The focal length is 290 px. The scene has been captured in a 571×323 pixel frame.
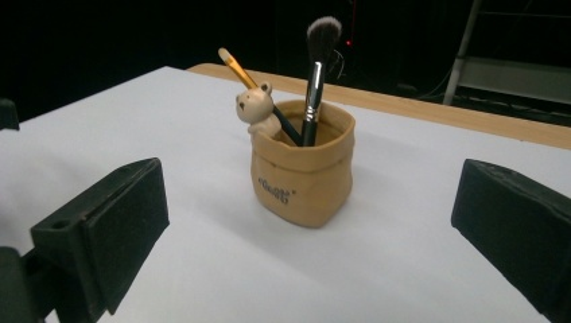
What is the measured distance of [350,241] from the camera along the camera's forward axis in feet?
0.718

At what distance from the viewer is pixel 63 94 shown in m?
1.003

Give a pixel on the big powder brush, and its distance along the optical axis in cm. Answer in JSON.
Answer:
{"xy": [317, 81], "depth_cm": 22.4}

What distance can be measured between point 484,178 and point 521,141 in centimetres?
28.9

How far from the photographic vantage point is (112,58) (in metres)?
1.129

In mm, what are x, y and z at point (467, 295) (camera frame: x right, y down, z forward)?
(112, 83, 178)

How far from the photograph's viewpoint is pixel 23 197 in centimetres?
29.2

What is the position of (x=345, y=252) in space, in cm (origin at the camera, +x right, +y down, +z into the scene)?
(4.4, 6.6, 21.1)

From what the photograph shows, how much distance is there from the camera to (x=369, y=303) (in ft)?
0.590

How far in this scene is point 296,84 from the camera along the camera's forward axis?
1.716ft

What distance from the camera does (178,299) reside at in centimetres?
19.3

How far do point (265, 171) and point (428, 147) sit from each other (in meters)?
0.187

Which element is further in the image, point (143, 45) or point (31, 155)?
point (143, 45)

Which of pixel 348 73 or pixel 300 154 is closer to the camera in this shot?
pixel 300 154

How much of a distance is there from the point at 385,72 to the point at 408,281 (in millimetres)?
1610

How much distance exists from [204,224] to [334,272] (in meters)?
0.114

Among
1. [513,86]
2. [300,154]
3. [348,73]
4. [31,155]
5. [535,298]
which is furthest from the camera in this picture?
[348,73]

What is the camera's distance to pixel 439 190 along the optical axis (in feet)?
0.830
